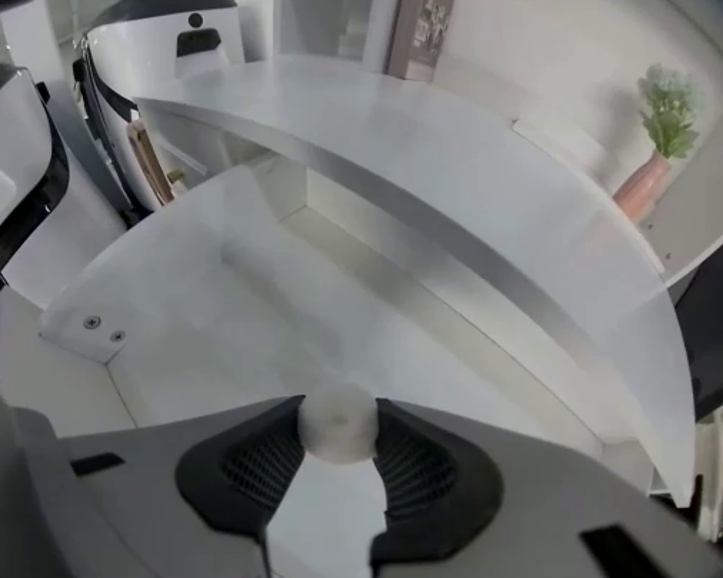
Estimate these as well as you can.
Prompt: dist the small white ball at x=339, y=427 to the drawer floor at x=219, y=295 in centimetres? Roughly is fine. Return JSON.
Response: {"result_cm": 17}

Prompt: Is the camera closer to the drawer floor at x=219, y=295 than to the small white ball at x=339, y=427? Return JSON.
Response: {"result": false}

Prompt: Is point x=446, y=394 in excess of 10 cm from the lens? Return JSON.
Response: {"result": true}

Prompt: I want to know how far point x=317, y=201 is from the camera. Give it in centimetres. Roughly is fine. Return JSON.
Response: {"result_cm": 25}

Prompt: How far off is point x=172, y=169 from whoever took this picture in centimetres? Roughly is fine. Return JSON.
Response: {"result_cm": 30}

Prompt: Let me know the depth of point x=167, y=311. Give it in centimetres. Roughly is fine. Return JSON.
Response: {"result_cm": 16}

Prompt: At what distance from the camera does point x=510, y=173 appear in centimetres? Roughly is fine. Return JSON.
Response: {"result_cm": 12}

